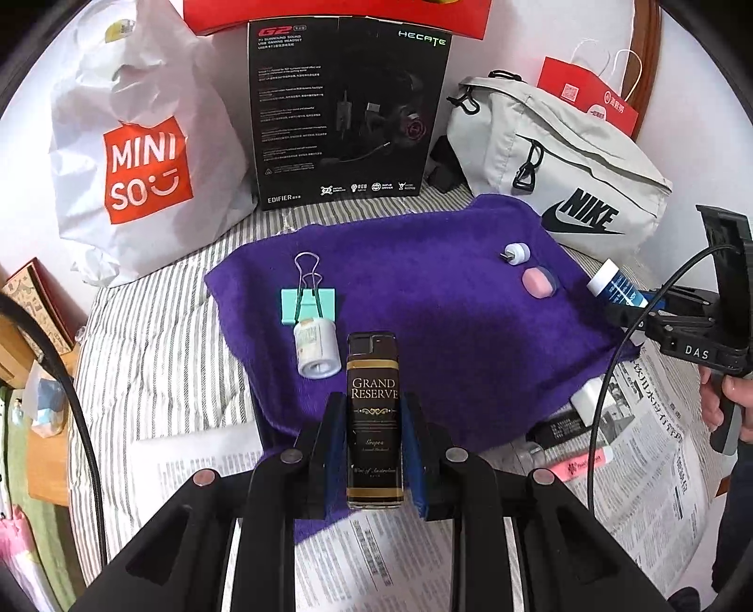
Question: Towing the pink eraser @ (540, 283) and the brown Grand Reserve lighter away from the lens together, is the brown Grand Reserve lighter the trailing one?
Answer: Yes.

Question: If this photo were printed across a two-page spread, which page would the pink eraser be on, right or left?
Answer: Right.

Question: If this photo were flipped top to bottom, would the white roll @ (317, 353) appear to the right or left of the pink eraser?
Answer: Left.

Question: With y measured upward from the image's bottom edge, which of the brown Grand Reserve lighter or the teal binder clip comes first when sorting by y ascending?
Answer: The brown Grand Reserve lighter.

